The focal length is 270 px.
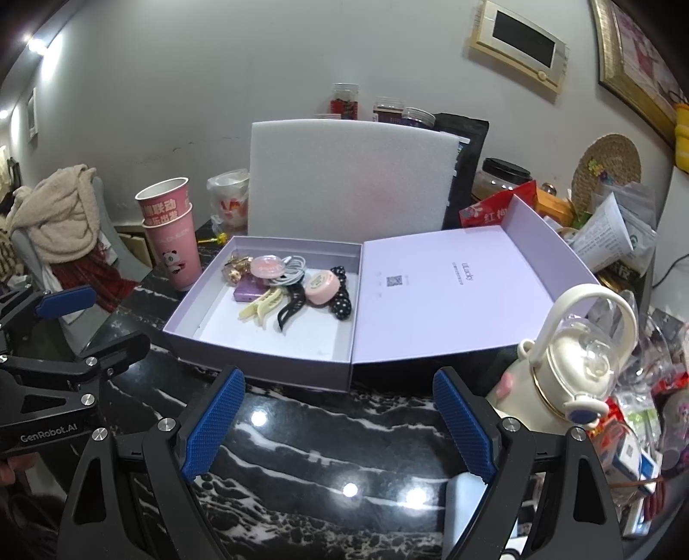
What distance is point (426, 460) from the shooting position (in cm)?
21.6

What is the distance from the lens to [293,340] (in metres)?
0.328

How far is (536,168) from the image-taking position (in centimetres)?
44.8

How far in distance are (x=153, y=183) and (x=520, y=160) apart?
43.30 inches

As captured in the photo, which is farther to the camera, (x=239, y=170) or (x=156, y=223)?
(x=239, y=170)

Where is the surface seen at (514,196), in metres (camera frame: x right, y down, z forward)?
(0.256, -0.143, 0.307)

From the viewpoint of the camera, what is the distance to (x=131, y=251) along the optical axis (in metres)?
0.872

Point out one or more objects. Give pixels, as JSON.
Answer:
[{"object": "cream bottle", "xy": [573, 366]}]

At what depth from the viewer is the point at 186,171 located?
656mm

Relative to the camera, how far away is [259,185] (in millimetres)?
430

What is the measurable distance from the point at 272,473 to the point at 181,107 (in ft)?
2.866

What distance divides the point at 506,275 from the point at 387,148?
23.3 cm

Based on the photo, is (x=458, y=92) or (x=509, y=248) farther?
(x=458, y=92)

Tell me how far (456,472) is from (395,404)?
0.342ft

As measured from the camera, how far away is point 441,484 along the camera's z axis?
195 mm

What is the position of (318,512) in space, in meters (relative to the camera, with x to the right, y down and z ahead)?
(-0.019, 0.196, 0.178)

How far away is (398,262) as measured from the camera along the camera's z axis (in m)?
0.336

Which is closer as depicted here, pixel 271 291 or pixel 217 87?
pixel 271 291
